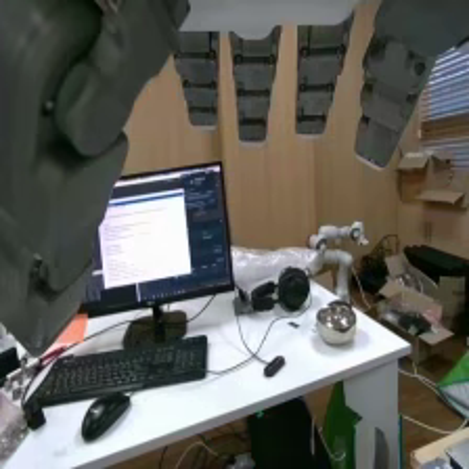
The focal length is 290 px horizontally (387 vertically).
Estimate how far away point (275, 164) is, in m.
2.636
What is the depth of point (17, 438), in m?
0.611
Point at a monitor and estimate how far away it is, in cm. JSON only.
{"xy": [164, 237], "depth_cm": 93.1}
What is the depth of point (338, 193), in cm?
304.2
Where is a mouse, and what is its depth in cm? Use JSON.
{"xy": [105, 411], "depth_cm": 62.2}
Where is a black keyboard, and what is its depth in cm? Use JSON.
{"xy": [72, 377], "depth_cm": 77.0}
